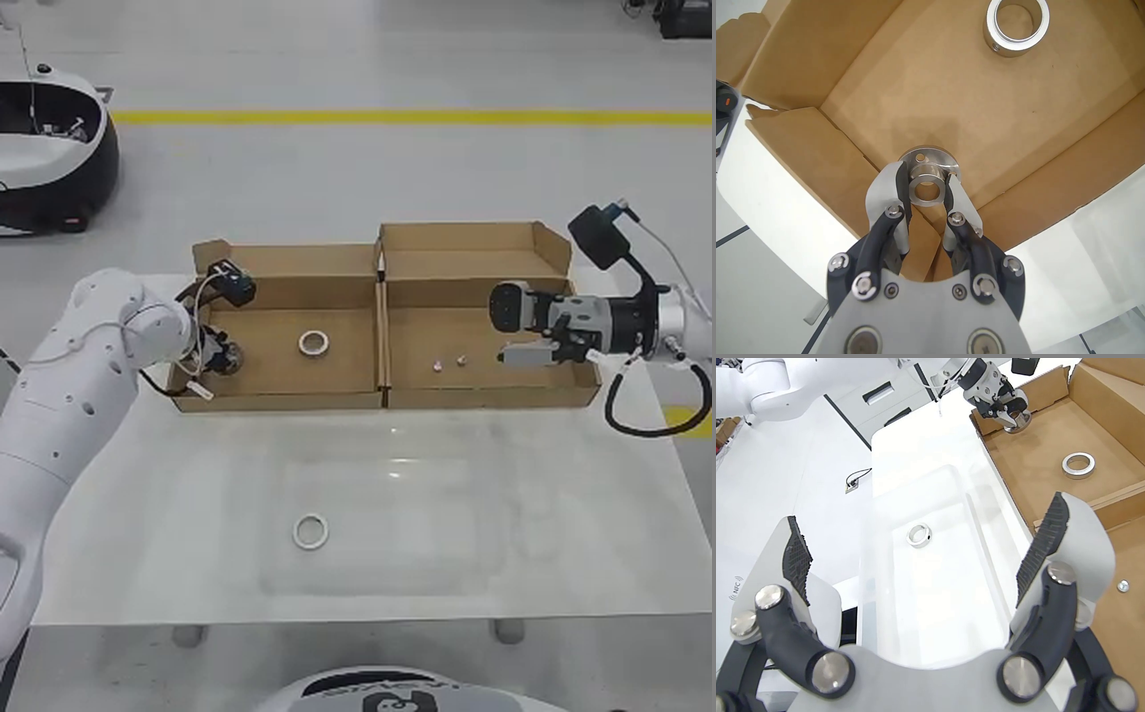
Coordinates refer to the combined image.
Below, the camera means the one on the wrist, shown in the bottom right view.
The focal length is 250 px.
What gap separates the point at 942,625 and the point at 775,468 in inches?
118.39

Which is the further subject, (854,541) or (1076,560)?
(854,541)

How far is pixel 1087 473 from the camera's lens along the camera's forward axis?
1.324ft

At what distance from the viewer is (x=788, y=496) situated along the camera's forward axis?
7.356 ft

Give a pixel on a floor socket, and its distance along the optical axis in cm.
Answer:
(852,485), 190.3 cm

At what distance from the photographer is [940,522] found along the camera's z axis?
504mm

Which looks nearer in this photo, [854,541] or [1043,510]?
[1043,510]

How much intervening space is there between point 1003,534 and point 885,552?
9.60 inches

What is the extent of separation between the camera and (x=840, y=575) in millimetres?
1545

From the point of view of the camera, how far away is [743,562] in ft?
1.399

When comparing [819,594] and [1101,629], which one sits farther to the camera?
[819,594]

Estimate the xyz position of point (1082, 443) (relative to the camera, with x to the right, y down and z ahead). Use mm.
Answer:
(278, -167, 441)

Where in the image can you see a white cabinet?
(879,397)

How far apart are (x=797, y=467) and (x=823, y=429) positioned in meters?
0.551

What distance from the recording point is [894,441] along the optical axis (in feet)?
2.395

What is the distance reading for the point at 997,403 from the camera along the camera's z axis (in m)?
0.422

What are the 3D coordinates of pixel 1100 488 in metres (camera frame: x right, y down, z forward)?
(0.271, -0.074, 0.391)

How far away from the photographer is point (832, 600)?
1.790 feet

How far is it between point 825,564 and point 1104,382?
1.655 m
